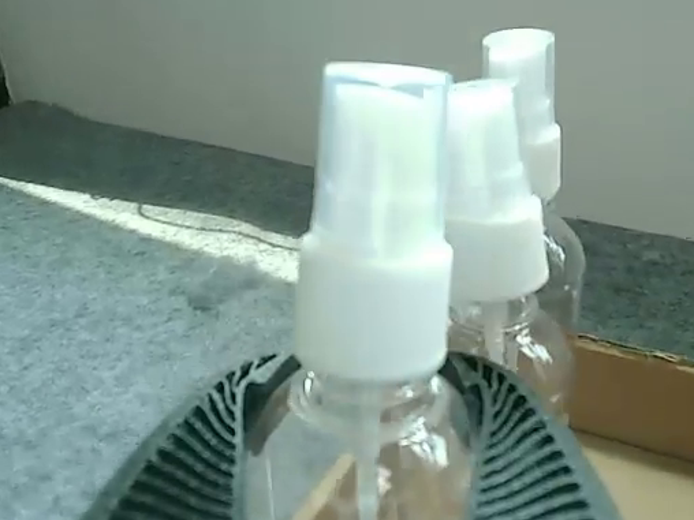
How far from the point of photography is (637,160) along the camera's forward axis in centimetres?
33.8

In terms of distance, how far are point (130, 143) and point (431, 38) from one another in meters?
0.280

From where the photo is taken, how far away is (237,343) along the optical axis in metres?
0.287

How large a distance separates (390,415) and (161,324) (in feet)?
0.730

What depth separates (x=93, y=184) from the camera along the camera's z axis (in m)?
0.457

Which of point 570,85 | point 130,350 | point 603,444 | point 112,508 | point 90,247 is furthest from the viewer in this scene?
point 90,247

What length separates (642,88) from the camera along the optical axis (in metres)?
0.319

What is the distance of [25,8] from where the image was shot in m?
0.567

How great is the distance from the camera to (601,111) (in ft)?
1.104

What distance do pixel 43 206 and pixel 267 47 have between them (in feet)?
0.611

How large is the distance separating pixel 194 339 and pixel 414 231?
219 millimetres

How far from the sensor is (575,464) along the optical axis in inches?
3.28

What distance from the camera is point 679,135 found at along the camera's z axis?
1.050 ft

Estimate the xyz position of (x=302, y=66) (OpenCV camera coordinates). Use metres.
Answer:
(-0.031, -0.137, 0.434)

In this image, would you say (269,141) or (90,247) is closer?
(90,247)

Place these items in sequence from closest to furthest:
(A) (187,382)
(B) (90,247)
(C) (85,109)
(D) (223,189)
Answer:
(A) (187,382) < (B) (90,247) < (D) (223,189) < (C) (85,109)

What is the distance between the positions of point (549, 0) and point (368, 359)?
0.974 ft

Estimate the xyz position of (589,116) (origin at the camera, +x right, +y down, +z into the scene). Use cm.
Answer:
(13.9, -8.2, 34.1)

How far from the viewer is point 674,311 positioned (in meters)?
0.286

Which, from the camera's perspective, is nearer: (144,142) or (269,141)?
(269,141)

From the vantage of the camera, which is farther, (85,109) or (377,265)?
(85,109)

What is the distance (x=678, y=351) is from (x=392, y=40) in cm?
24.8

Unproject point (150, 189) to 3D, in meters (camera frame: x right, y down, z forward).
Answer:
(-0.137, -0.050, 0.444)
